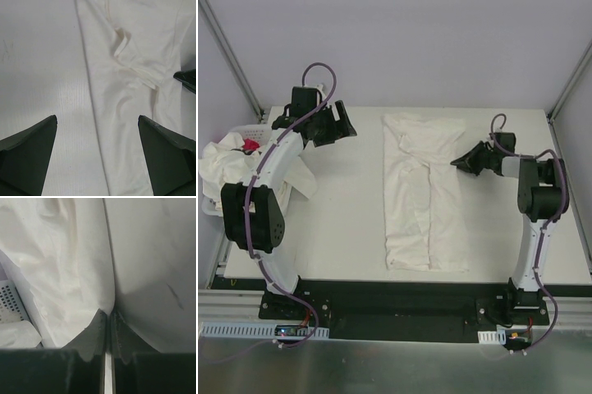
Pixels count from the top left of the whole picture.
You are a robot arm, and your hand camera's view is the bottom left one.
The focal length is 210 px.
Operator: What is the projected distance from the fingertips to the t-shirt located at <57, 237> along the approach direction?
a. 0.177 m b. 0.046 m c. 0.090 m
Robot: b
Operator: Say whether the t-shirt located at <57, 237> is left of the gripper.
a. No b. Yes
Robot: b
